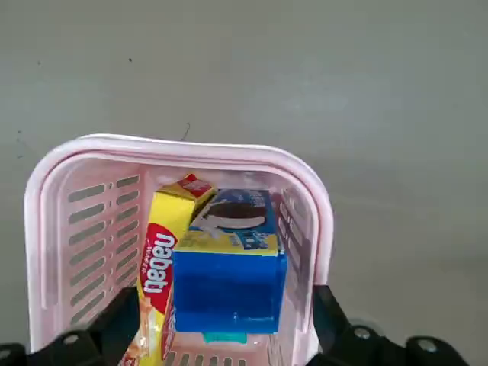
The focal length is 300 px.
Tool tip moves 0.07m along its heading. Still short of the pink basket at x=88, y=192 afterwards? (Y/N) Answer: Y
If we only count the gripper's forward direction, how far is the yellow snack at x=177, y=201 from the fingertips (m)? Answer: 0.098m
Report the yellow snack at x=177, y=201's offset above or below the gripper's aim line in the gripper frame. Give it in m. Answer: up 0.029m
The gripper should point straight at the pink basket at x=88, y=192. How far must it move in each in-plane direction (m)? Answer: left 0.116m / up 0.039m
